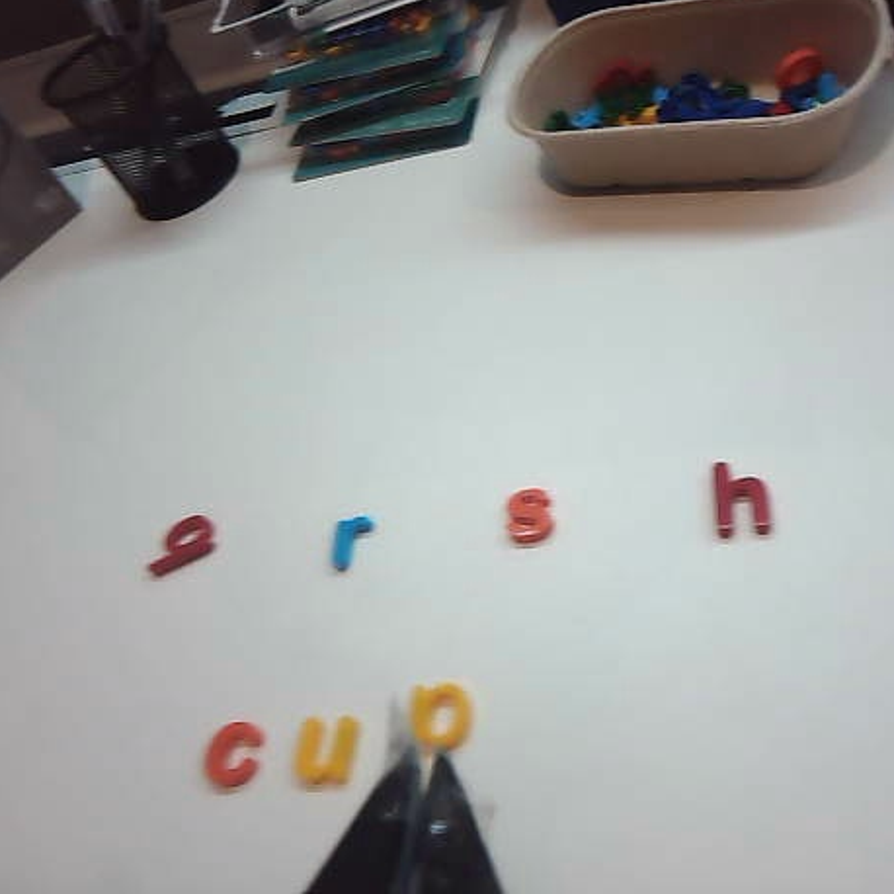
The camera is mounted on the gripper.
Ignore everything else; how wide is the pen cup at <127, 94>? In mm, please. Measured across, the pen cup at <127, 94> comes to 80 mm.
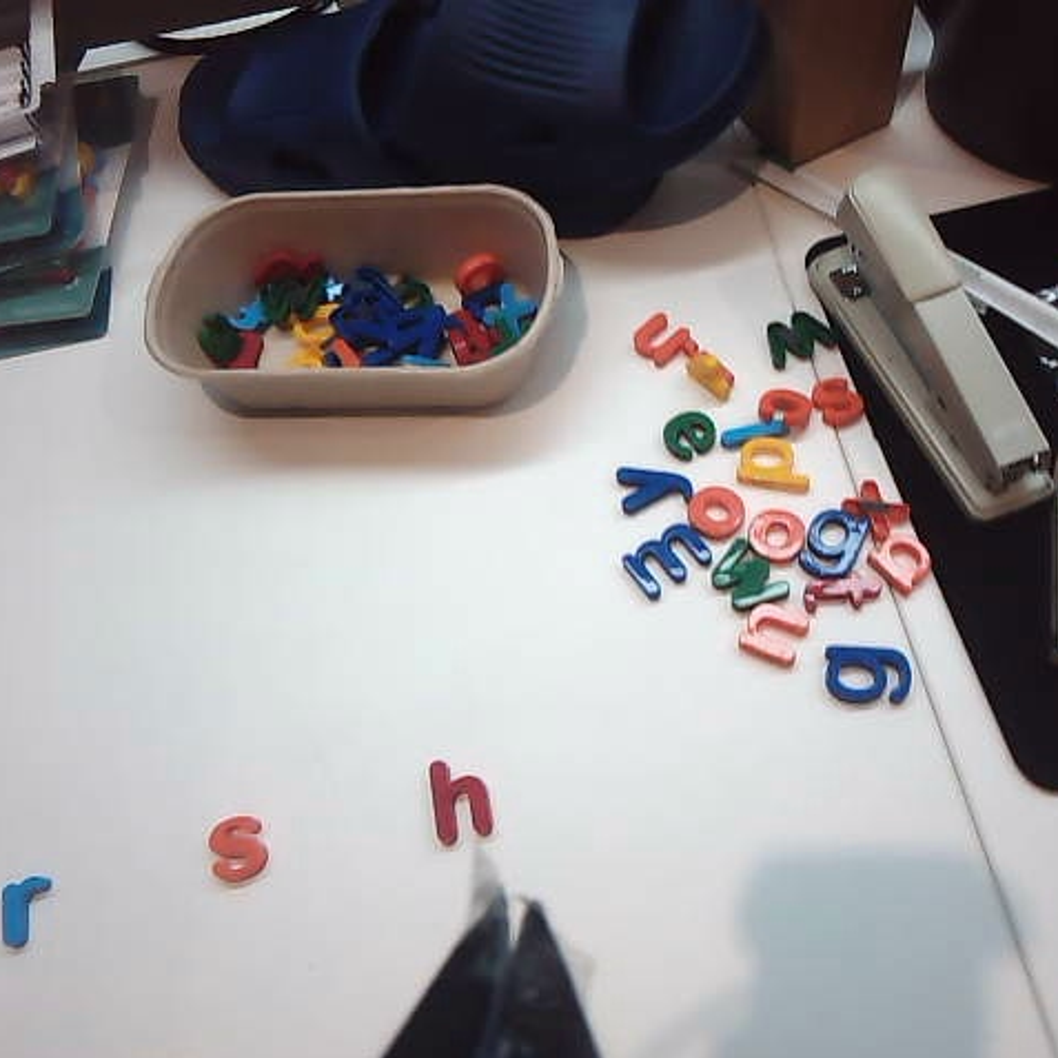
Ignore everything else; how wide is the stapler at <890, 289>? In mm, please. Measured across, the stapler at <890, 289> comes to 53 mm.
